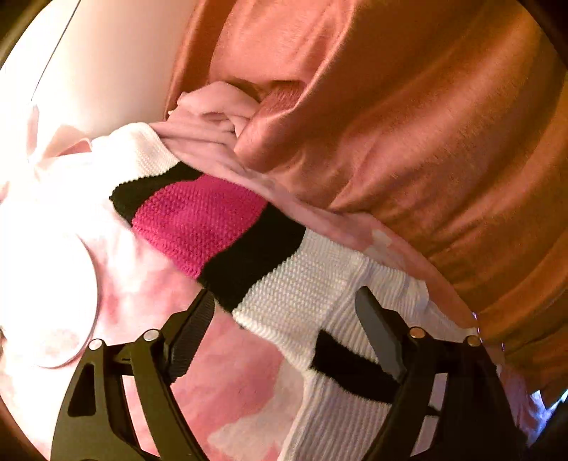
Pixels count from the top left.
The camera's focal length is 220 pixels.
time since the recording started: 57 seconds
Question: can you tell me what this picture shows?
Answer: a striped knitted garment lies on a pink blotchy cover next to a shiny copper-orange cloth, with two black gripper fingers in front.

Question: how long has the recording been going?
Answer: it's been going for 57 seconds.

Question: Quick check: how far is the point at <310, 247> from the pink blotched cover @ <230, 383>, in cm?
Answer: 17.5 centimetres

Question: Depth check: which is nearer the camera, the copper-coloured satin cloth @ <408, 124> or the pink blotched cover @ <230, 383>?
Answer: the pink blotched cover

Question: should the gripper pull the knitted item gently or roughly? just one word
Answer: gently

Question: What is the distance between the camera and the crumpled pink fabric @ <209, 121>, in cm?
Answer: 28.4 centimetres

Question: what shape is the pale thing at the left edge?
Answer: rounded, like a disc

